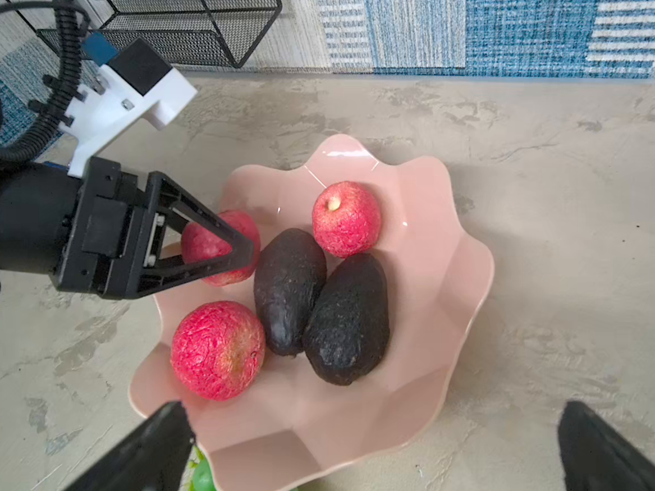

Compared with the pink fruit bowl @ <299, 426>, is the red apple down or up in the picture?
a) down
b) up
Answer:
b)
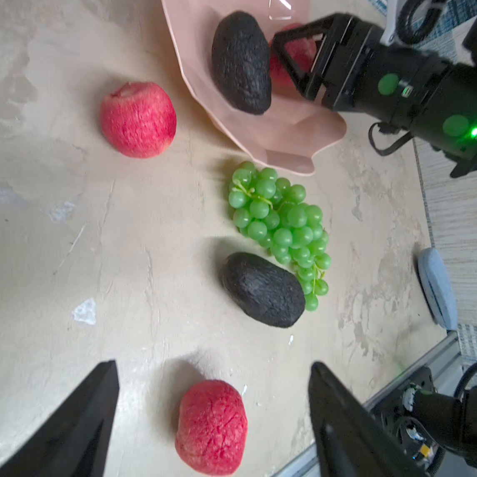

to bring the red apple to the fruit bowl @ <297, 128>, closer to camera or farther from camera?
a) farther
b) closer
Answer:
a)
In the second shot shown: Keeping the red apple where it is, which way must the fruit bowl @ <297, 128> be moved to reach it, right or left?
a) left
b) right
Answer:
a)
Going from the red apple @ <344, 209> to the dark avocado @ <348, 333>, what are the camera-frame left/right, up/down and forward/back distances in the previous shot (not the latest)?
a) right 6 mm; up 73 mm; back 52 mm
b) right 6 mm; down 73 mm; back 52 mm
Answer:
b)
